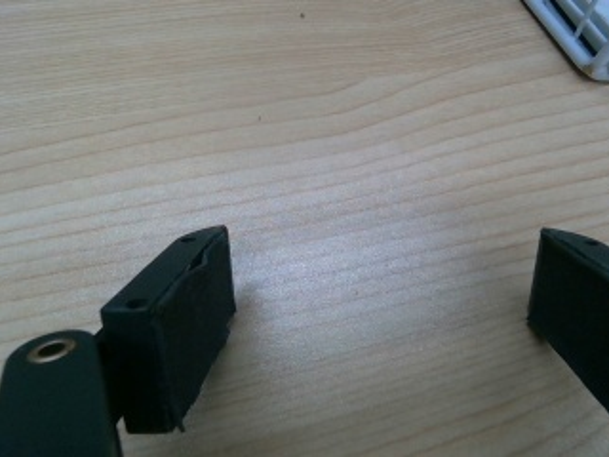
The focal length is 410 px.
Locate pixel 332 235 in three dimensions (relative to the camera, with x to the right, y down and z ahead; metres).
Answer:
(0.008, 0.002, 0.113)

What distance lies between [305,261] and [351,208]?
0.068 feet

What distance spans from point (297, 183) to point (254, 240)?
0.072ft

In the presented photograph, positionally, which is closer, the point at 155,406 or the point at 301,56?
the point at 155,406

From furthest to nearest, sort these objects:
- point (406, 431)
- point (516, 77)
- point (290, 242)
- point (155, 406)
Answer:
1. point (516, 77)
2. point (290, 242)
3. point (406, 431)
4. point (155, 406)

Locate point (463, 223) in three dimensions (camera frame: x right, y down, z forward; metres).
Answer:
(0.044, -0.001, 0.112)

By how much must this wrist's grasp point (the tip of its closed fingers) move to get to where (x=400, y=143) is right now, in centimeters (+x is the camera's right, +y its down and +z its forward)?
(1.0, -3.4, 1.5)

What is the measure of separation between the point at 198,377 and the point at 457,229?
0.076 m

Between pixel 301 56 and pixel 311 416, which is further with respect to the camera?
pixel 301 56

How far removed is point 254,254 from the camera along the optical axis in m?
0.112

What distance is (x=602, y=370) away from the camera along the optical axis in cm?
6.7

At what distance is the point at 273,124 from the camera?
0.134m

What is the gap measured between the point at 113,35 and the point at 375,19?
100 millimetres

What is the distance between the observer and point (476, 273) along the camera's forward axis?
0.344ft

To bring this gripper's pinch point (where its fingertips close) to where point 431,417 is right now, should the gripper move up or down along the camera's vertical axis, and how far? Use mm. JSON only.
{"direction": "down", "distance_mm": 35}

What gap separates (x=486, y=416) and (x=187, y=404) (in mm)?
64

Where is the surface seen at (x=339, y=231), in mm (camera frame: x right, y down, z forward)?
(10, 1, 114)

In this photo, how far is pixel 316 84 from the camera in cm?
14.2

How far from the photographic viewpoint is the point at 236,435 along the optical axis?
91 mm

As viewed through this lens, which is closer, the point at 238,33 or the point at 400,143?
the point at 400,143

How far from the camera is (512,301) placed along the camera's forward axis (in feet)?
0.329

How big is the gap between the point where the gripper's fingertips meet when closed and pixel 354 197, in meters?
0.019

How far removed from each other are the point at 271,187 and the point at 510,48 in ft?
0.341

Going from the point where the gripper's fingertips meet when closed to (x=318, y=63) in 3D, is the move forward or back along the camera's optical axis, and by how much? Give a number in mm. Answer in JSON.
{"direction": "forward", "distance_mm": 35}

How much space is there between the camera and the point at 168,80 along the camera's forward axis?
0.148 meters

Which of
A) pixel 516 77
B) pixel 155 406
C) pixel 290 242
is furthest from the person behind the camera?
pixel 516 77

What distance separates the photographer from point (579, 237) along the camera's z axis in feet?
0.259
